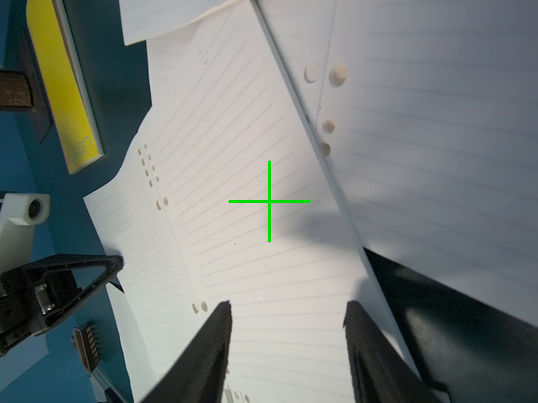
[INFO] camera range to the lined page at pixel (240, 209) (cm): 14.2
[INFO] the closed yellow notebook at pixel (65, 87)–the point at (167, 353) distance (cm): 32.4
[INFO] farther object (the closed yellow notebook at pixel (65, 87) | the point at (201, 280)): closed yellow notebook at pixel (65, 87)
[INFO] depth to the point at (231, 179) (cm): 14.1
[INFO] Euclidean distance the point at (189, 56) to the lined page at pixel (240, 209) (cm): 9.4
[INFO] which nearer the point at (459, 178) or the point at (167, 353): point at (459, 178)
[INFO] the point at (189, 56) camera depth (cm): 14.1
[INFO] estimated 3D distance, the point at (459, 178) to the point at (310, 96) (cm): 6.5
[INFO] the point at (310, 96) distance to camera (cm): 9.9
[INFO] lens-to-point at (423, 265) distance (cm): 8.6
